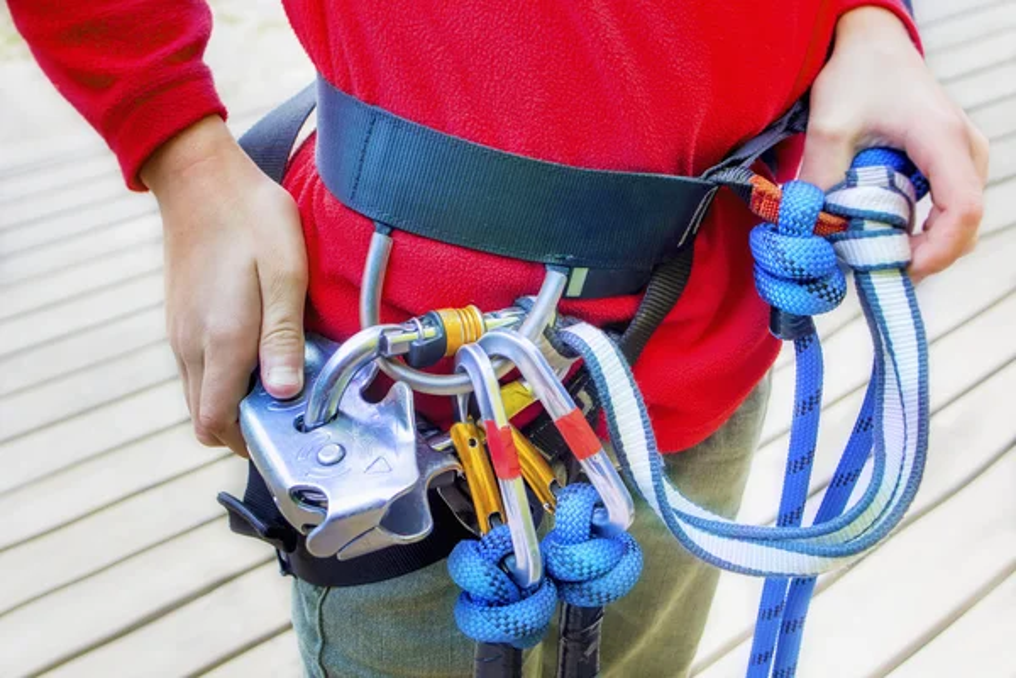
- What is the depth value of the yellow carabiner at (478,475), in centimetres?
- Around 68.5 centimeters.
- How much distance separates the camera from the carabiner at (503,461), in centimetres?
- 64.1 centimeters from the camera.
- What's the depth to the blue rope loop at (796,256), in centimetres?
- Roughly 68.9 centimeters.
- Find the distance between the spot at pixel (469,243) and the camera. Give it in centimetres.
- Depth: 70.1 centimeters.
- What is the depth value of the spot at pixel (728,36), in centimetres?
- It's roughly 69.2 centimeters from the lens.
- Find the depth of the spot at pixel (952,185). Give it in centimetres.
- The camera is 70.9 centimeters from the spot at pixel (952,185).
